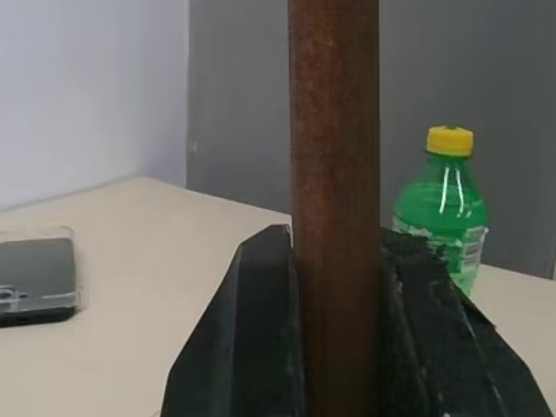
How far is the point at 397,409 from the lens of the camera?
0.069 meters

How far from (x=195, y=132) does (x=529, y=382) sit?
84.3 centimetres

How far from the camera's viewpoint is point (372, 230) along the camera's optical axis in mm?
76

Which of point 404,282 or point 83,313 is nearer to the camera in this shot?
point 404,282

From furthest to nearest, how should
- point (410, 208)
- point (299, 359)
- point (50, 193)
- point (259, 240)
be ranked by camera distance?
point (50, 193), point (410, 208), point (259, 240), point (299, 359)

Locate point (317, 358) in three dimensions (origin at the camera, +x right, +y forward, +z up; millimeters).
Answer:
(5, 77, -20)

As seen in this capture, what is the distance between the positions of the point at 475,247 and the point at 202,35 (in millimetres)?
604

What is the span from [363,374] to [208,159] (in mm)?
818

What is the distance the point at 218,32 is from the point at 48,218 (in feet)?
1.215

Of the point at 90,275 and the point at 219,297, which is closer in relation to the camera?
the point at 219,297

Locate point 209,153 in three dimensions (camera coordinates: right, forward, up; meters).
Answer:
(-0.105, 0.877, 0.085)

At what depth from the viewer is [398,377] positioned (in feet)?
0.224

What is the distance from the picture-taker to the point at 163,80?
826 millimetres

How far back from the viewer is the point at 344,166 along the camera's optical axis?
73 millimetres

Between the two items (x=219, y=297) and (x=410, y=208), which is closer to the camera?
(x=219, y=297)

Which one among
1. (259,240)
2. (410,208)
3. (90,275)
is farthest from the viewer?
(90,275)

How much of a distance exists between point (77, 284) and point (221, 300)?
405 millimetres

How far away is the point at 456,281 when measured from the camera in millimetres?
359

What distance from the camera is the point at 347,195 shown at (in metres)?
0.074

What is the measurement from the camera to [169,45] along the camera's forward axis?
820mm

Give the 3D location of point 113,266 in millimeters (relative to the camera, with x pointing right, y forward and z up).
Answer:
(-148, 517, -52)

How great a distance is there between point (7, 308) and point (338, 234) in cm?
39.7

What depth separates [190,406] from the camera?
6.2cm
